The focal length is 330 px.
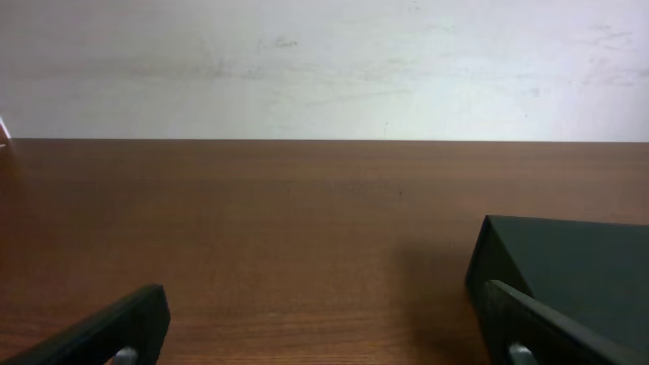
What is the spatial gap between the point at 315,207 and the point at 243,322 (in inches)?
7.34

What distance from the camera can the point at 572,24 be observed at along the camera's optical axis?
1.792 ft

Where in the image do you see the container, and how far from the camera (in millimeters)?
[578,269], 229 millimeters

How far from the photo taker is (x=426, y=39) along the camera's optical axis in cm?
54.9

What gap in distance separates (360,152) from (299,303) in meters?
0.340

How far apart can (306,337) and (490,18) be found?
0.558m

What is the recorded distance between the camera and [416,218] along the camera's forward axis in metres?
0.420

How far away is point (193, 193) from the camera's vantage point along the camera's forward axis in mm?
459

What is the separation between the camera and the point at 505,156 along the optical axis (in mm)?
582

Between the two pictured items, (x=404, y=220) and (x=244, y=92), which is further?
(x=244, y=92)

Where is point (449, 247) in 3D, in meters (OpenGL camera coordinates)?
(0.140, -0.073, -0.371)

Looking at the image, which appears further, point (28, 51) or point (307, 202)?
point (28, 51)

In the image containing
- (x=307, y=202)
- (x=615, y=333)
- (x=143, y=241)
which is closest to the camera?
(x=615, y=333)

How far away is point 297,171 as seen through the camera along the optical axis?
0.518 metres

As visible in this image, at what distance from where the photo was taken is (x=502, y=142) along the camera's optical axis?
0.636 meters

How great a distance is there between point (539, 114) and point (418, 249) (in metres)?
0.444

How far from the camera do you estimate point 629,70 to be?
0.586m

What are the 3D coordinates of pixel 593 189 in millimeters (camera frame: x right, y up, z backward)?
(403, -9, -490)
